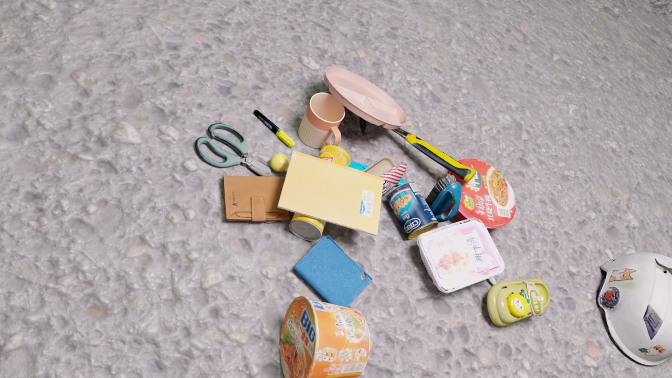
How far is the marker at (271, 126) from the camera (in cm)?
110.5
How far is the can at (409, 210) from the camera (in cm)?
108.5
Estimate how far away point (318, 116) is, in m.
1.058
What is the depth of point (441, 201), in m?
1.053
